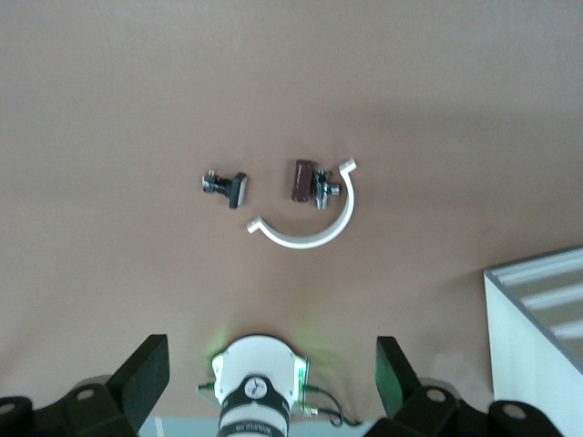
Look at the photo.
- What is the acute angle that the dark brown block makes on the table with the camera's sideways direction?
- Approx. 83 deg.
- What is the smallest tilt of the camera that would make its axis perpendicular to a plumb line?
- Approx. 65 deg.
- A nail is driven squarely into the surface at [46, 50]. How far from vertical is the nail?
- Approx. 0 deg.
